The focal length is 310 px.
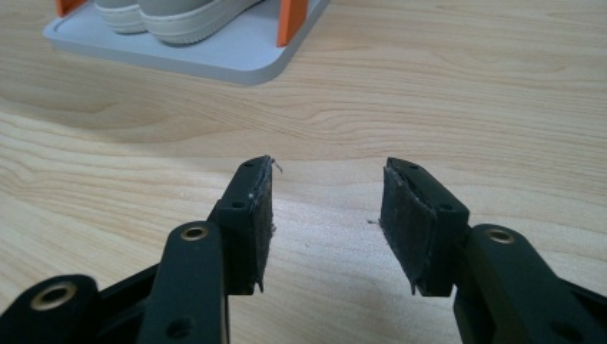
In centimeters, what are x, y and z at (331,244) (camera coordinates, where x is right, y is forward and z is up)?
(1.3, 14.3, -3.3)

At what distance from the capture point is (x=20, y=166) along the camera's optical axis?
198 mm

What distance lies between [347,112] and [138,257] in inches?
5.43

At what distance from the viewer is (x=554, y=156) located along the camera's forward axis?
0.506 ft

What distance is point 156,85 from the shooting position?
0.228 m

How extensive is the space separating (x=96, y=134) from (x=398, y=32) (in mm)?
224

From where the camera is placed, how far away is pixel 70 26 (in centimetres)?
28.4

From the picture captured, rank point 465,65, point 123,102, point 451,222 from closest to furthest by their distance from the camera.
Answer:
point 451,222
point 465,65
point 123,102

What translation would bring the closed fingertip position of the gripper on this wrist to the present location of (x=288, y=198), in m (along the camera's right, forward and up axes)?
(-0.016, 0.047, -0.005)

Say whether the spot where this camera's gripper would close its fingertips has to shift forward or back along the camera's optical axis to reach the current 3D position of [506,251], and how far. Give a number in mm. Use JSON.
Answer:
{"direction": "back", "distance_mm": 47}

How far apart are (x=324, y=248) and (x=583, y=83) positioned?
0.179 metres

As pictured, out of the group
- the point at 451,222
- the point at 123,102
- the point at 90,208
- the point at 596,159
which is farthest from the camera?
the point at 123,102

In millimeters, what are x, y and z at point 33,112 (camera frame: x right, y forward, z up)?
(-199, 229, 45)

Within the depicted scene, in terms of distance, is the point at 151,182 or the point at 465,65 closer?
the point at 151,182

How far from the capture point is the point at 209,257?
6.4cm

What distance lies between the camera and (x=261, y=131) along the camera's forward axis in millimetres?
189

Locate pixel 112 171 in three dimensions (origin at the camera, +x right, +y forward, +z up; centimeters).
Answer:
(-11.4, 18.5, 0.1)

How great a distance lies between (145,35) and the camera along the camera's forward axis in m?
0.257

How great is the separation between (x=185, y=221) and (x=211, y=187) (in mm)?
23

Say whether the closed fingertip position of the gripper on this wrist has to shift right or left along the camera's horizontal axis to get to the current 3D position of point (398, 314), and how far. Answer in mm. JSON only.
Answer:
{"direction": "right", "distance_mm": 29}

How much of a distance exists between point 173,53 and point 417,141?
0.610ft

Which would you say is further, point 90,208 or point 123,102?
point 123,102

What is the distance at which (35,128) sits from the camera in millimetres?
218

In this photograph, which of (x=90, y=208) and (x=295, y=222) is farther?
(x=90, y=208)

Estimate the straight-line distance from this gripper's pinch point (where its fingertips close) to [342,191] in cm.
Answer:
4.7

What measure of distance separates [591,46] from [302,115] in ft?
0.616

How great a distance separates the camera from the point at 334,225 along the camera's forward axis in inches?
5.82
